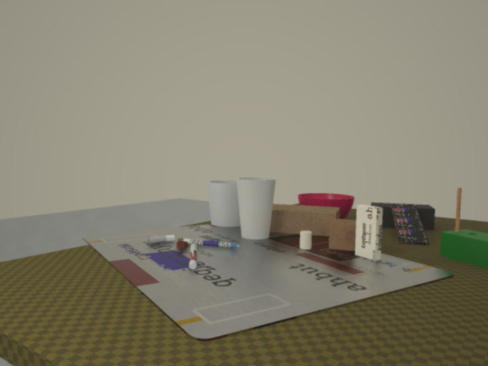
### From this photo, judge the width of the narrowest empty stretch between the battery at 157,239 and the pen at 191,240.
Roughly 0.4 inches

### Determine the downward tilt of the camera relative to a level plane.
Roughly 4°

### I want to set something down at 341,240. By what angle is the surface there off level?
Roughly 89°

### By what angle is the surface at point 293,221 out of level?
Roughly 90°

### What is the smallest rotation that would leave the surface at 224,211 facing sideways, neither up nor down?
Roughly 5°

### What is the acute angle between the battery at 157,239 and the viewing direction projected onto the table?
Roughly 58°

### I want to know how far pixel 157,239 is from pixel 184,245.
Roughly 2.3 inches

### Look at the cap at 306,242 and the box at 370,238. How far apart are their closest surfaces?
Roughly 2.8 inches

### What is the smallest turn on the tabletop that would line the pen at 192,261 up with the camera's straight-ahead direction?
Roughly 7°

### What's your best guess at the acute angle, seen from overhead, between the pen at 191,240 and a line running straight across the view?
Roughly 19°

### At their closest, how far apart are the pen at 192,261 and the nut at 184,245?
Roughly 0.3 inches

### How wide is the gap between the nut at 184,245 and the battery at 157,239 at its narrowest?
Roughly 1.4 inches

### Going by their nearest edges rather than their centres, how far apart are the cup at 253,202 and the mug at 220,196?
Roughly 2.5 inches

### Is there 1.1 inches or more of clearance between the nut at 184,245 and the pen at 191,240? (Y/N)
N

